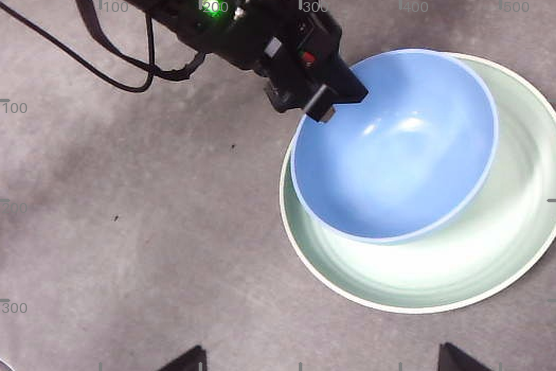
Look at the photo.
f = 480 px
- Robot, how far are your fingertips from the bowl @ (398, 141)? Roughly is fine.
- 0.28 m.
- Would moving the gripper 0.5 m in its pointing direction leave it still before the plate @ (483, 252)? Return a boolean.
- False
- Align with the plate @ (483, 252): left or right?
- Right.
